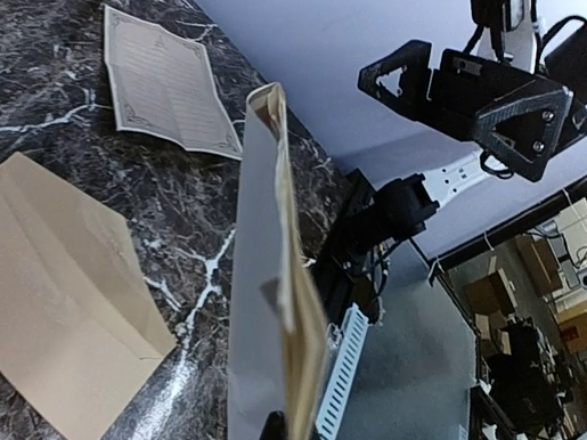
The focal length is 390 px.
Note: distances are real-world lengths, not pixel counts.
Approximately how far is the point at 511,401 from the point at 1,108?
153.37 inches

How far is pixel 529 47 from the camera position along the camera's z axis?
234mm

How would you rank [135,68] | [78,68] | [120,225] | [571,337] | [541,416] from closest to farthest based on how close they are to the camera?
1. [120,225]
2. [78,68]
3. [135,68]
4. [541,416]
5. [571,337]

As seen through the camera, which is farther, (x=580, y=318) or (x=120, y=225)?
(x=580, y=318)

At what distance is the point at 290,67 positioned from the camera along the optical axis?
2.484ft

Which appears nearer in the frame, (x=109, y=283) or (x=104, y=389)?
(x=104, y=389)

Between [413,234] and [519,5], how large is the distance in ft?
1.270

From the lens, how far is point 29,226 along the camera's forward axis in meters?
0.267

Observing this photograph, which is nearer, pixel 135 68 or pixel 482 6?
pixel 482 6

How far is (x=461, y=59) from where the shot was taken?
26.7 cm

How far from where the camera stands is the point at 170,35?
54.0cm

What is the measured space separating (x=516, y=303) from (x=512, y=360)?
69.6 cm

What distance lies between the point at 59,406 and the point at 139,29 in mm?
493

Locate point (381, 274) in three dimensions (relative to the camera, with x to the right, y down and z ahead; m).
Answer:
(0.148, 0.091, 0.647)

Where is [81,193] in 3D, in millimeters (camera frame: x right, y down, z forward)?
(-191, -24, 318)

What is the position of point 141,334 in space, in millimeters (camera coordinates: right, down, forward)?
(-127, 96, 303)

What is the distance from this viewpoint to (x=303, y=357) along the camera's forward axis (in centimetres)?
7.6

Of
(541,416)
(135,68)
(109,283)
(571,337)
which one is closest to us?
(109,283)

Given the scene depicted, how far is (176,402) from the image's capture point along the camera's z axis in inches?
11.66

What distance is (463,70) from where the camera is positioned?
0.269 meters

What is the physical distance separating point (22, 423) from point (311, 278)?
15.26 inches

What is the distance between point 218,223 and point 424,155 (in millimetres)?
493

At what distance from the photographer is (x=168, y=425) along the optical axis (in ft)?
0.916
